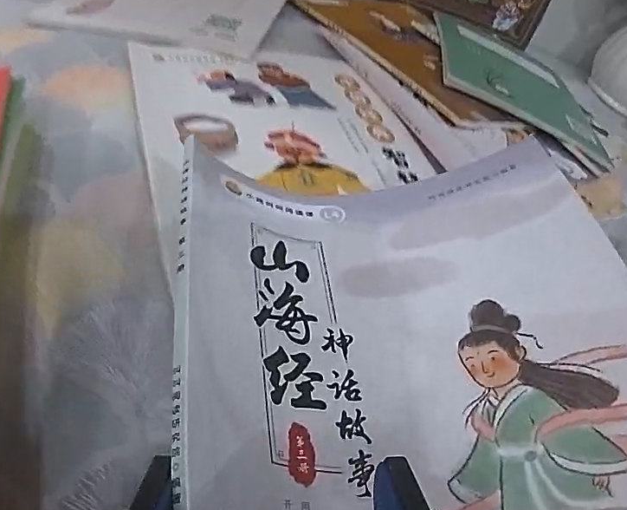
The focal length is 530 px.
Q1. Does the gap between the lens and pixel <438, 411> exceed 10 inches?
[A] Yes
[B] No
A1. B

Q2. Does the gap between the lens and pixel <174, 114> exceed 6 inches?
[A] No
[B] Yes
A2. B

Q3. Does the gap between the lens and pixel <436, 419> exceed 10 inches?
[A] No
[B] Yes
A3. A

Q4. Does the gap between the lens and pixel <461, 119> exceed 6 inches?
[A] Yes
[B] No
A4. A

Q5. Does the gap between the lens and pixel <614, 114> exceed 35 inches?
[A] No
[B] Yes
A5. A

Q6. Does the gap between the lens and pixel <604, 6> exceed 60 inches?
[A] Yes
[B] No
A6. B

